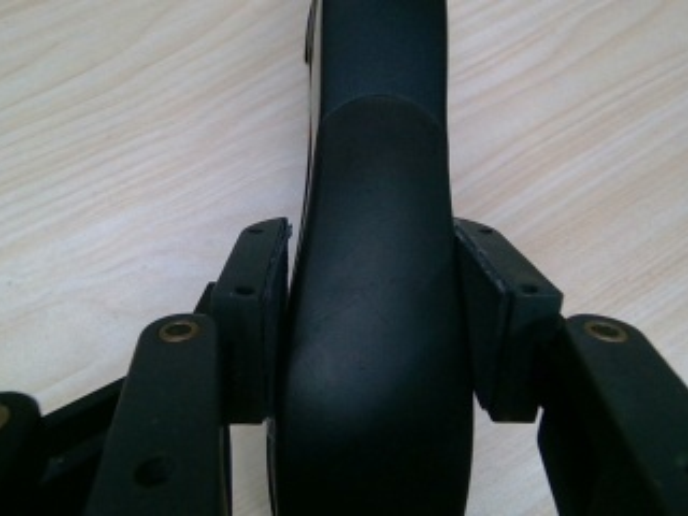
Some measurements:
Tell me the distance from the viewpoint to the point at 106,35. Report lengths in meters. 0.215 m.
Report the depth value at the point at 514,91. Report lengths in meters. 0.219 m.
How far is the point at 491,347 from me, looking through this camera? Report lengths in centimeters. 8.3 cm.
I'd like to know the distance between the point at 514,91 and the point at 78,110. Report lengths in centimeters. 19.8 cm.
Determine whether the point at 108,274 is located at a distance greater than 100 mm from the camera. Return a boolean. True
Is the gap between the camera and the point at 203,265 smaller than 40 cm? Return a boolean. True
